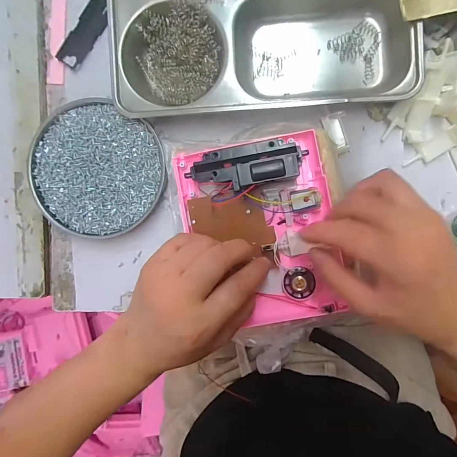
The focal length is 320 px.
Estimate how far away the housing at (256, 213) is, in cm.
28.4
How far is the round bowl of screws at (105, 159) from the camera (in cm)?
32.5
